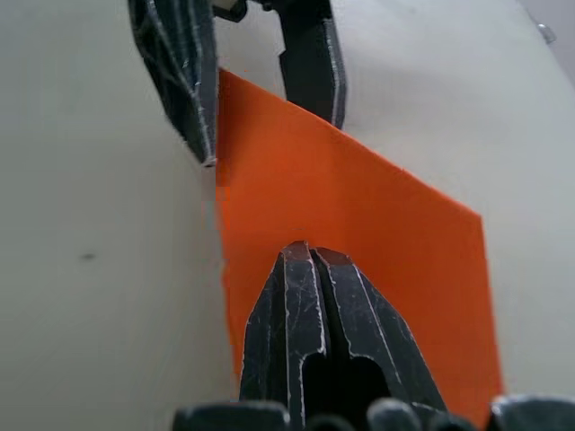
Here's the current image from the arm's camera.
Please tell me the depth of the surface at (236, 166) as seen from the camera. I'd say 0.113 m.
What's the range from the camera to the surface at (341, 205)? It's roughly 0.107 m from the lens.
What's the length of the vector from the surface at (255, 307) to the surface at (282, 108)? Best guess: 0.071 m.
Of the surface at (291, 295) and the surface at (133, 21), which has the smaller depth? It looks like the surface at (291, 295) is nearer.
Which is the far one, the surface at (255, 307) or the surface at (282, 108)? Farther: the surface at (282, 108)
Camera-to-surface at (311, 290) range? Looks like 0.069 m.
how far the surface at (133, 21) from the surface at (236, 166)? Roughly 0.050 m.
